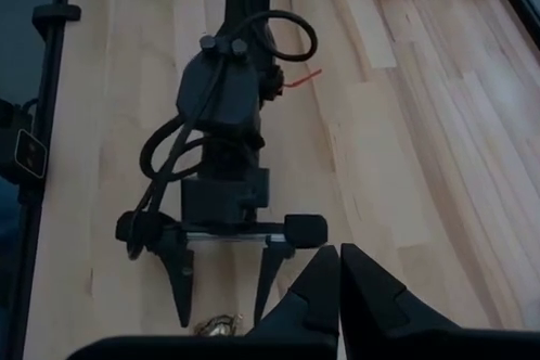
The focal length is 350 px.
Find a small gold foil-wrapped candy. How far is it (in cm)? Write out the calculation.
Location: (221, 325)
Edge pixels: (195, 326), (238, 324)
Apparent size = √((238 − 195)² + (326 − 324)²) = 43 px
Actual size ≈ 4.2 cm
Distance from the camera = focal length × actual size ÷ apparent size = 350 × 4.2 ÷ 43 = 34.2 cm
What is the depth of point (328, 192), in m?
0.420
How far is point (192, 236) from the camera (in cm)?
32.1
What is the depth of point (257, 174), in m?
0.302
